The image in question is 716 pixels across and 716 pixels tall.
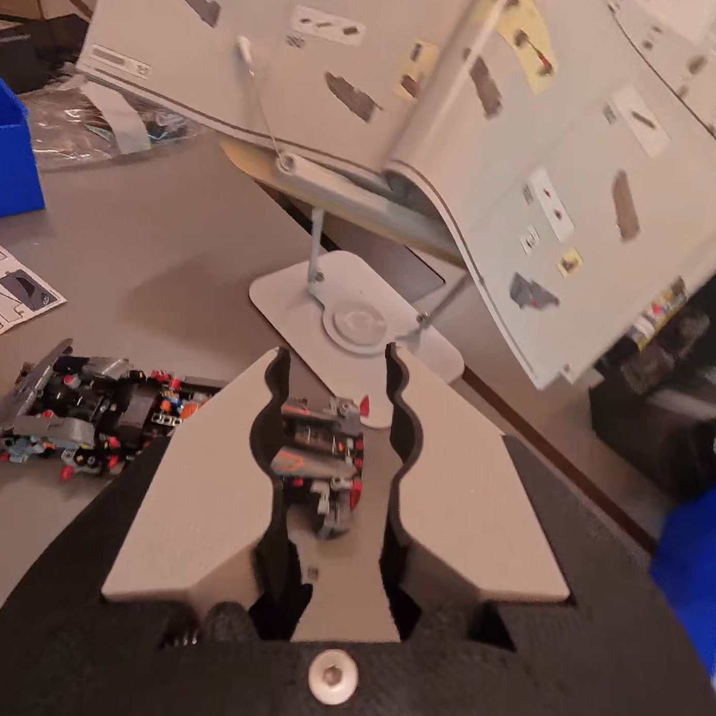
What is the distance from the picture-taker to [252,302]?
45.7 centimetres

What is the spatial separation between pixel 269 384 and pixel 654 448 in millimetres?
474

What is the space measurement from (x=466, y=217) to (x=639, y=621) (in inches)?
9.70

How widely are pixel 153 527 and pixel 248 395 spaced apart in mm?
41

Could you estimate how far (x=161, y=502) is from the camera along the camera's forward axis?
72mm

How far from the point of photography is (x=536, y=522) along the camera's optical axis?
73mm

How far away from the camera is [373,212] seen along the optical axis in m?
0.312

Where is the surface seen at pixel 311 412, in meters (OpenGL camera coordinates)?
(-0.039, -0.045, -0.326)

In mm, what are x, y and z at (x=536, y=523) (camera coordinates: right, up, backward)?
(31, -30, -73)

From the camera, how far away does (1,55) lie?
51.9 centimetres

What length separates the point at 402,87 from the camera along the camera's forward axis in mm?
303

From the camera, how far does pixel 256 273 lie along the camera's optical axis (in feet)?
1.602

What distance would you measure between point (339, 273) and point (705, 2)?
359mm

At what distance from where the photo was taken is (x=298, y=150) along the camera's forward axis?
0.311 meters

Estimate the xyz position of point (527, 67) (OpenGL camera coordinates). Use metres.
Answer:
(0.104, 0.179, -0.281)

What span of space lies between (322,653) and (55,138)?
629 millimetres

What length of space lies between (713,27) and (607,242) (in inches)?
6.14

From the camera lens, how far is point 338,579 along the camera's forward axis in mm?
307
